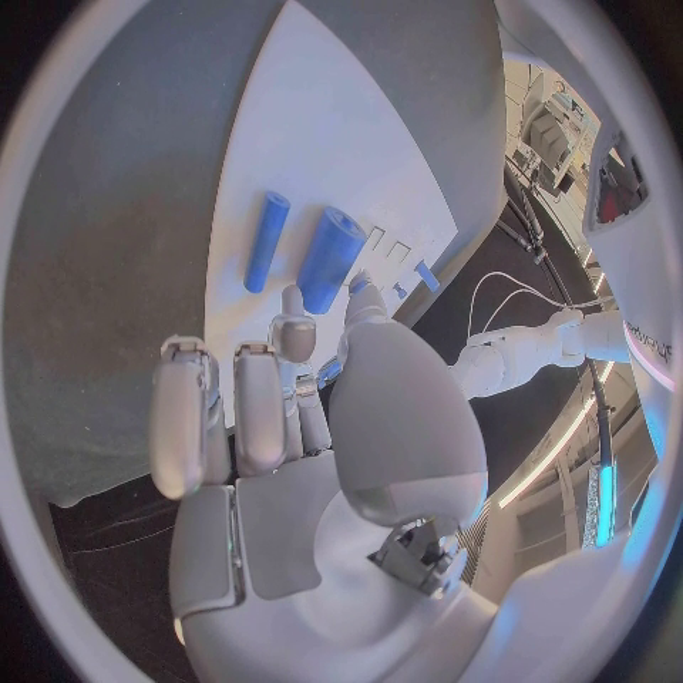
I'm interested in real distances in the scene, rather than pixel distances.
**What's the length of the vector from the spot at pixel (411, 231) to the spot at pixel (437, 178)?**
2 inches

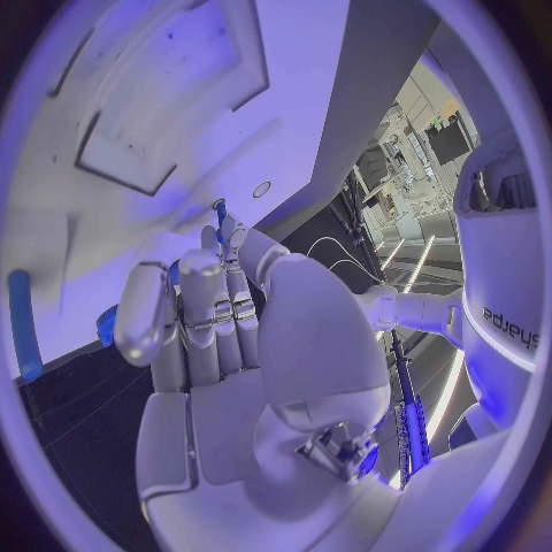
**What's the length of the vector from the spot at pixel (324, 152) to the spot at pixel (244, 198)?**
5 inches

